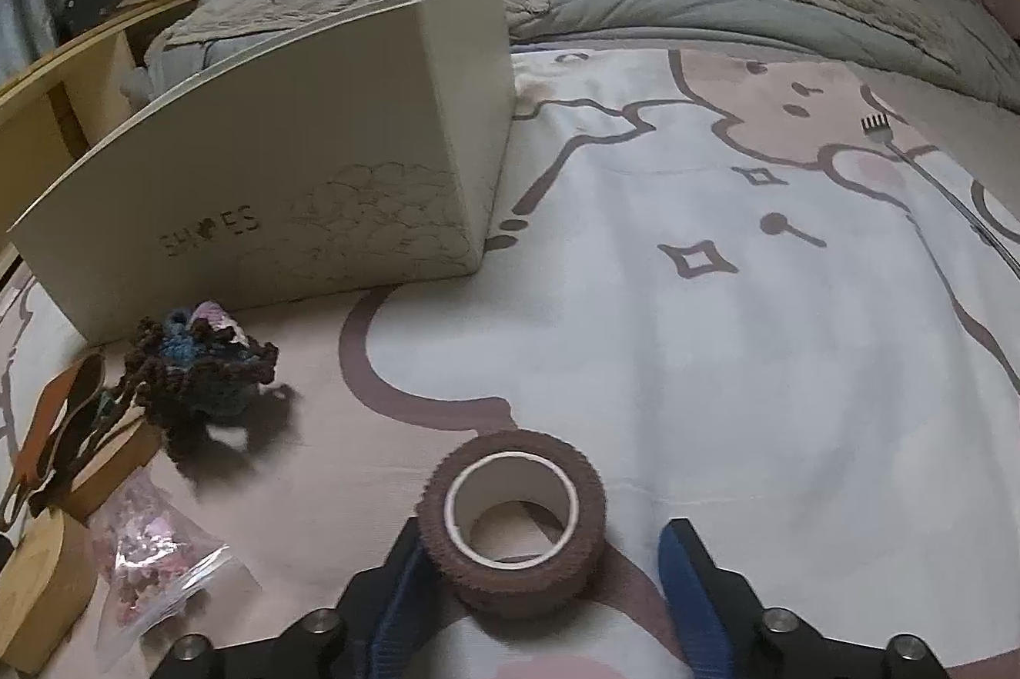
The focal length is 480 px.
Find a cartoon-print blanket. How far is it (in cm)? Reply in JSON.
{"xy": [783, 348], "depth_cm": 14.9}
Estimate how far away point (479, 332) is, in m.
0.166
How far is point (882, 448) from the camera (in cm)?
12.2
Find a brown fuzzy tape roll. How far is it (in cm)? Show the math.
Pixel: (530, 467)
Edges: (465, 444), (571, 598)
Size in the image = sqrt((571 - 465)**2 + (598 - 444)**2) = 187 px
True size ~ 4.3 cm
Depth = focal length * true size / size in the image = 480 * 4.3 / 187 = 11.0 cm
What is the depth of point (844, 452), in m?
0.123
